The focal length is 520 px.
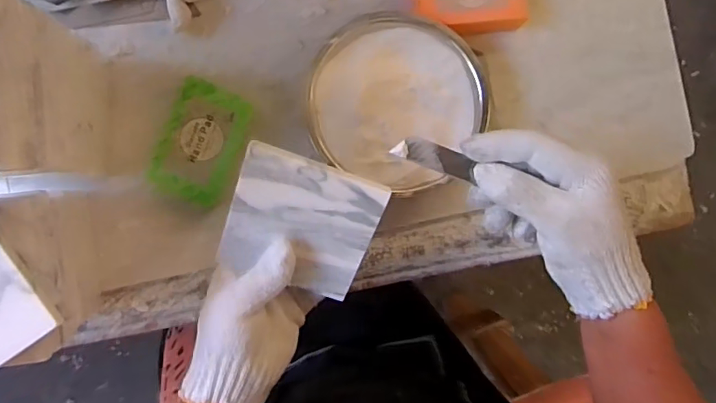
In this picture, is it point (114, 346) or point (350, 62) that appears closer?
point (350, 62)

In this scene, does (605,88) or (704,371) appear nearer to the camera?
(605,88)

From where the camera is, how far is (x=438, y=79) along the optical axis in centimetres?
43.9

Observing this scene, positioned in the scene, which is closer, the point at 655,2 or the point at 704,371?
the point at 655,2

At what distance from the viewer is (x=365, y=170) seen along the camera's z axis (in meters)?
0.433

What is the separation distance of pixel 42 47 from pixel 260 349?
0.244m

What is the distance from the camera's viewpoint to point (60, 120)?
0.345m

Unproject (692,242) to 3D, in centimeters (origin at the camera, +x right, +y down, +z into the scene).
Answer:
(93.8, 11.5, 145.7)

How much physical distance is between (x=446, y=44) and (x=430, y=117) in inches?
2.46

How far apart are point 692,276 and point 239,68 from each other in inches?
58.99

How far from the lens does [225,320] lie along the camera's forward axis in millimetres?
367

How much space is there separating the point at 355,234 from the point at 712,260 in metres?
1.472

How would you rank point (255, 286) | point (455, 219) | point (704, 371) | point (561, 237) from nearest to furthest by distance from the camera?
point (561, 237), point (255, 286), point (455, 219), point (704, 371)

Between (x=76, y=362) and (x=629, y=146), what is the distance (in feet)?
4.096

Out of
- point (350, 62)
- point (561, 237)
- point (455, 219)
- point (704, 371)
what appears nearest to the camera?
point (561, 237)

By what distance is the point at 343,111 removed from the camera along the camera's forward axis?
0.429 metres

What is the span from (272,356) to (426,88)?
0.815ft

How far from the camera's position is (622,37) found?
19.07 inches

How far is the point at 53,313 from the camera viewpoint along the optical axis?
1.003ft

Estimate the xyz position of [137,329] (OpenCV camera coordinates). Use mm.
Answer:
(-195, 113, 459)

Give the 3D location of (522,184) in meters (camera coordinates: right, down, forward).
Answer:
(0.108, -0.011, 0.341)

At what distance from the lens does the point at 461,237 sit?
18.92 inches

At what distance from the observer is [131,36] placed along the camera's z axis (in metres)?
0.447
